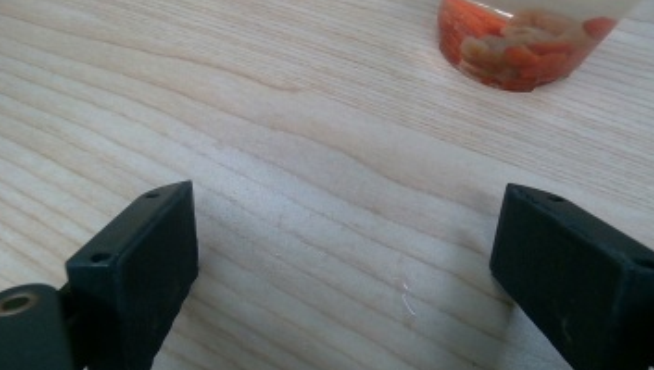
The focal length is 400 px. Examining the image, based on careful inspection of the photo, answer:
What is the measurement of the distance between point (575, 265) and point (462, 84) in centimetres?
8.1

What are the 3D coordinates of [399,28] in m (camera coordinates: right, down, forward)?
(0.026, -0.056, 0.147)

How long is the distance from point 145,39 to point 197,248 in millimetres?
86

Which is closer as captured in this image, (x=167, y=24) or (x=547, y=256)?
(x=547, y=256)

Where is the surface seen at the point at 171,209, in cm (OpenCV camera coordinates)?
(-3.0, 0.5, 7.7)

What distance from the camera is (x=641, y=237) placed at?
11.2 cm

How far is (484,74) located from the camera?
0.133 m

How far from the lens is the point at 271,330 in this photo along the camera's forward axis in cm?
9.7

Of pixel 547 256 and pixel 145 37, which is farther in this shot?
pixel 145 37

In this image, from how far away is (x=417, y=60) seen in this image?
0.459 feet

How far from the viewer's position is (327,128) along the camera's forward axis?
125 mm

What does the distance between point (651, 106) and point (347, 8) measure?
0.105 metres

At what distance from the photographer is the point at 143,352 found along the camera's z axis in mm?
66

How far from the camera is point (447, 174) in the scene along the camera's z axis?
0.390ft

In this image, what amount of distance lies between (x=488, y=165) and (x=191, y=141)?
0.292ft

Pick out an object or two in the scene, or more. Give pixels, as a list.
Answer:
- small clear cup [536, 24]

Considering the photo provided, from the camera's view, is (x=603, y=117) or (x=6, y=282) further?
(x=603, y=117)

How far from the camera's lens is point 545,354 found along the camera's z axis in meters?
0.097
